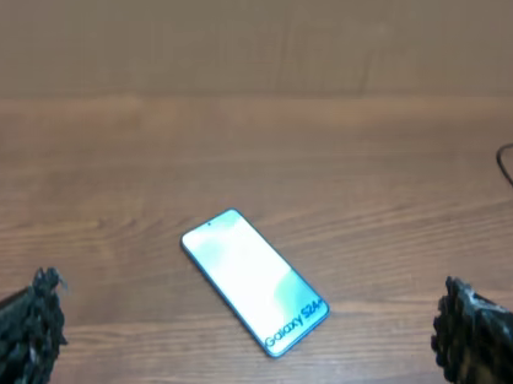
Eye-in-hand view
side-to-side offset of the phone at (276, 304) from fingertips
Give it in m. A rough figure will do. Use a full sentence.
To be in line with the phone at (276, 304), the fingertips should slide 0.02 metres to the right.
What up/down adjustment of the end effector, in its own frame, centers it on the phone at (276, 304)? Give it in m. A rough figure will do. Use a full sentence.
Relative to where the jaws point in the wrist view, the phone at (276, 304) is 0.21 metres down.
